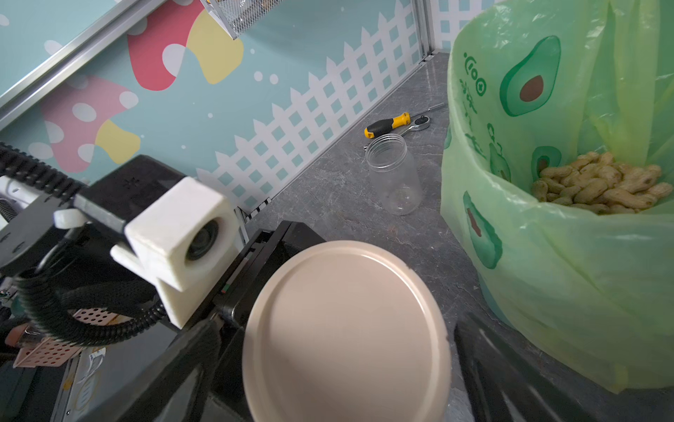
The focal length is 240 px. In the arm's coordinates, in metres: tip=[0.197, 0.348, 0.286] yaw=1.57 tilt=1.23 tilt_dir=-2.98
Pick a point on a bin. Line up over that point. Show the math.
Bin: at (562, 281)
Where the gripper would land: (335, 340)
Offset right in the image ≈ 0.102 m
Offset up in the image ≈ 0.028 m
Image right, in the arm's axes = (cos(yaw), sin(yaw)) = (cos(1.57), sin(1.57)) = (0.001, 1.000)
Image up, in the arm's axes = (-sin(yaw), cos(yaw)) = (-1.000, 0.001)
Move = offset right * image right + offset up * image up = 0.102 * (0.001, 1.000) + 0.028 * (-1.000, 0.001) = (-0.028, 0.102) m
New position = tip + move = (0.197, 0.348) + (-0.028, 0.102) = (0.169, 0.450) m
Distance to move = sqrt((-0.028)^2 + 0.102^2) = 0.106 m
Lined up before moving (within 0.02 m)? 0.106 >= 0.02, so no
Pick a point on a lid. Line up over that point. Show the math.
Lid: at (347, 329)
Where the gripper would land: (335, 340)
Offset right in the image ≈ 0.004 m
Offset up in the image ≈ 0.004 m
Image right, in the arm's axes = (cos(yaw), sin(yaw)) = (cos(1.57), sin(1.57)) = (0.001, 1.000)
Image up, in the arm's axes = (-sin(yaw), cos(yaw)) = (-1.000, 0.001)
Move = offset right * image right + offset up * image up = 0.004 * (0.001, 1.000) + 0.004 * (-1.000, 0.001) = (-0.004, 0.004) m
New position = tip + move = (0.197, 0.348) + (-0.004, 0.004) = (0.193, 0.352) m
Distance to move = sqrt((-0.004)^2 + 0.004^2) = 0.006 m
Lined up before moving (within 0.02 m)? 0.006 < 0.02, so yes
